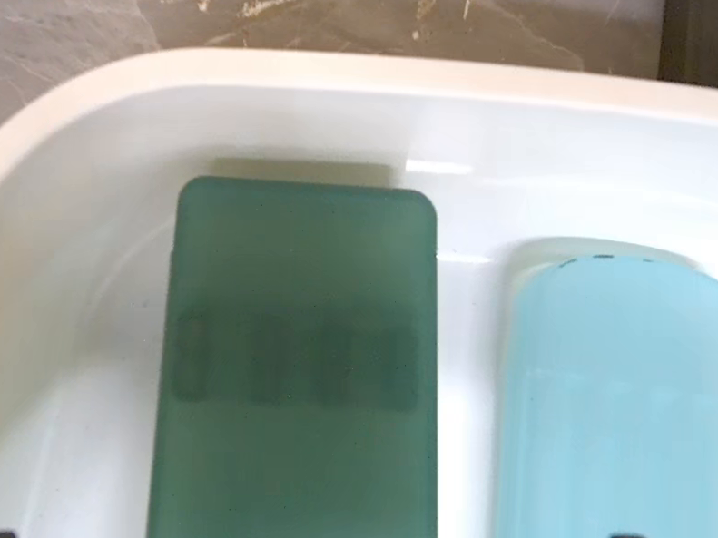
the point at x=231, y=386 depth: 0.149 meters
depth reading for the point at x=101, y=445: 0.188 meters
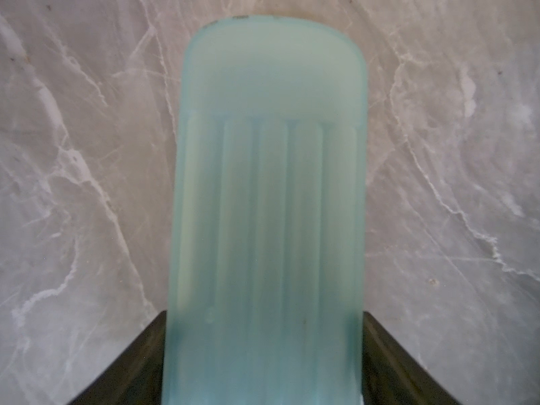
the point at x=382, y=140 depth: 0.114 meters
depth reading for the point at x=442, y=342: 0.114 meters
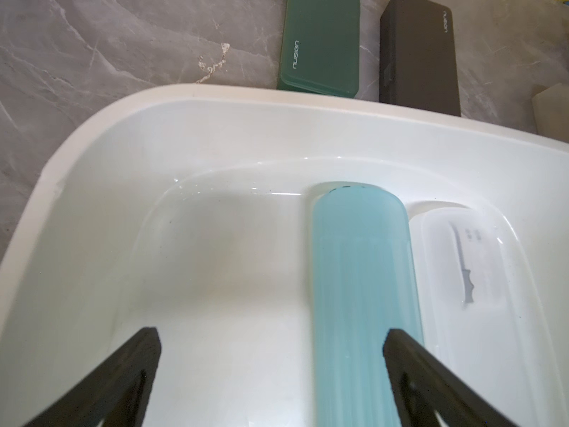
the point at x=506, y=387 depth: 0.188 meters
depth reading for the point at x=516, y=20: 0.335 meters
